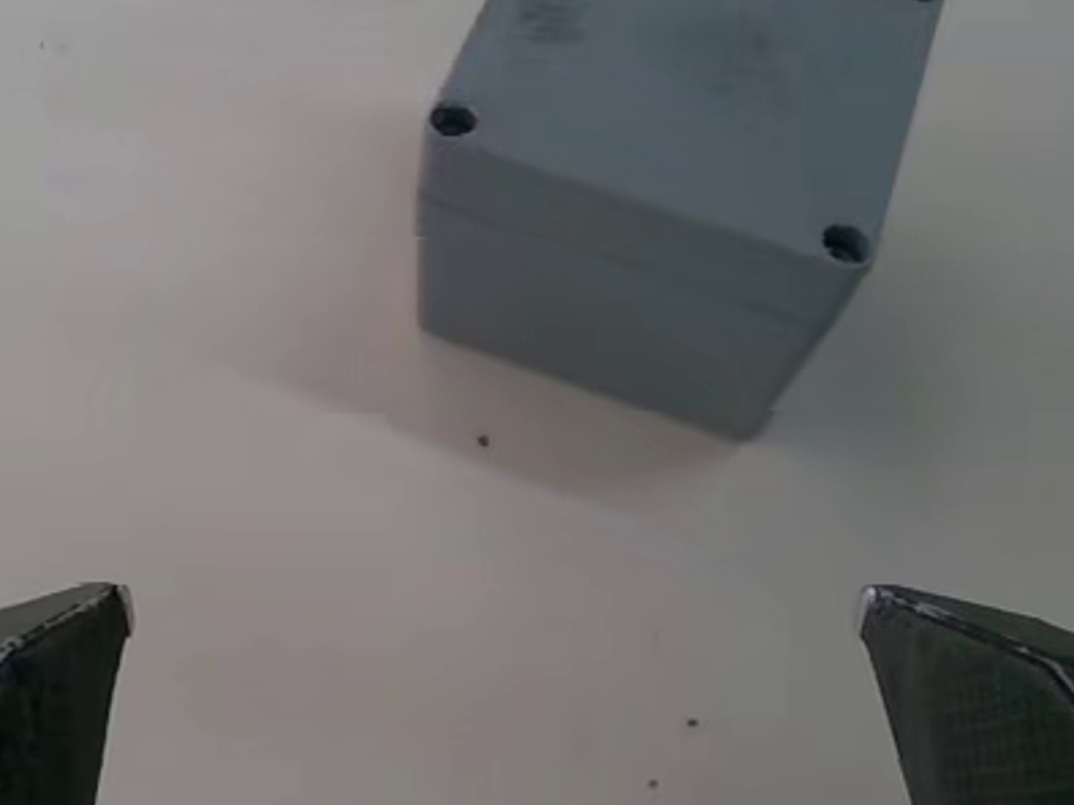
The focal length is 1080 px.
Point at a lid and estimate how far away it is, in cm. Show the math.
Position in the image: (691, 80)
Edges: (474, 30), (898, 156)
Size in the image = sqrt((898 - 474)**2 + (156 - 30)**2) = 442 px
Real size ~ 7.6 cm
Depth = focal length * real size / size in the image = 1080 * 7.6 / 442 = 18.6 cm
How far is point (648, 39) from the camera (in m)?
0.188
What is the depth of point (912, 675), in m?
0.092
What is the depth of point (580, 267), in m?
0.193
